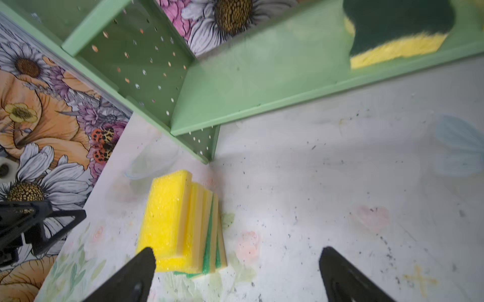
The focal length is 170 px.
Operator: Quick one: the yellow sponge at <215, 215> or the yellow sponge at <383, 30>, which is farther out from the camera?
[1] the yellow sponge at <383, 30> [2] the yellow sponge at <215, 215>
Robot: 2
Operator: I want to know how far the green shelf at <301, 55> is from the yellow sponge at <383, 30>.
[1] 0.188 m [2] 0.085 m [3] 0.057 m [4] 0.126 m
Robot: 2
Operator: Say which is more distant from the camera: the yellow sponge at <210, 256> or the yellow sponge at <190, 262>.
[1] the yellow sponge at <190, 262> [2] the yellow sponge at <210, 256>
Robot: 2
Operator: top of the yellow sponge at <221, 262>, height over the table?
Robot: 0.021 m
